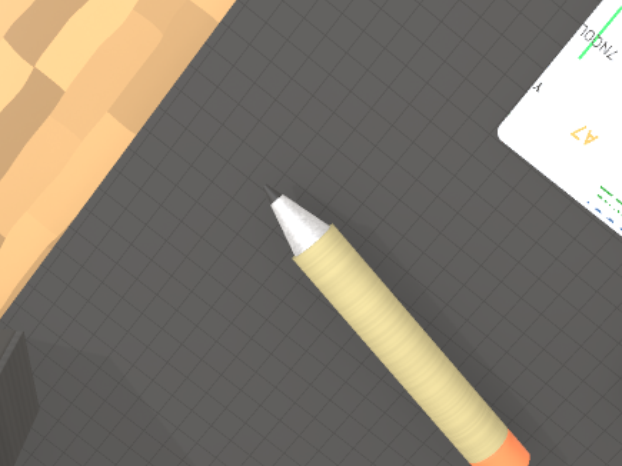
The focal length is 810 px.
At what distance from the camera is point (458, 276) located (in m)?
0.248

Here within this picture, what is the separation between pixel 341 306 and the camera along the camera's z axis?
23.9 centimetres

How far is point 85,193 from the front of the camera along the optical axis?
0.844ft

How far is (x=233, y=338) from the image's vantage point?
259 mm

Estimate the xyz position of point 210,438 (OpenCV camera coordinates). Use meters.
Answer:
(-0.033, 0.067, 0.267)

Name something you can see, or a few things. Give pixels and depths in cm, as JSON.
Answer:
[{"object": "marker", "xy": [401, 343], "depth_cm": 23.7}]

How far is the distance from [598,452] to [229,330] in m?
0.123

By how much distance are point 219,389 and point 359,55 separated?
0.378 ft

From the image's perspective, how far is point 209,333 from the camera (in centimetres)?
26.0

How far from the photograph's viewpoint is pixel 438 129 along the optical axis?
23.9 cm

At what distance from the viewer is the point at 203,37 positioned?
24.4 centimetres

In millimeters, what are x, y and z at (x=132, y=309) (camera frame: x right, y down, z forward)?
(-57, 24, 261)

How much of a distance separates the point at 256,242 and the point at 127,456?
0.086 meters

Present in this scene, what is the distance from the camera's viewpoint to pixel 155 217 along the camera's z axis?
254mm
